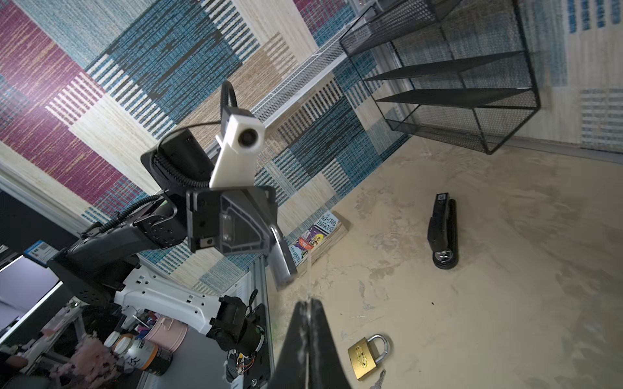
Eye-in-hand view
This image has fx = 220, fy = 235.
Prompt: longest dimension the padlock
Use m. A rough figure will do. Number only.
Response: 0.07

Prompt: Depth to the padlock, please. Use m. A rough figure will do. Number only.
Response: 0.37

